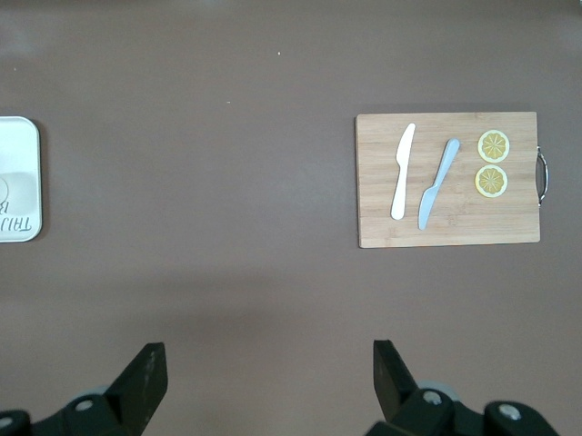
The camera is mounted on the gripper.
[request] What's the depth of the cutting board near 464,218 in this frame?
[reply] 0.629 m
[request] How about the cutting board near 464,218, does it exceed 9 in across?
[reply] Yep
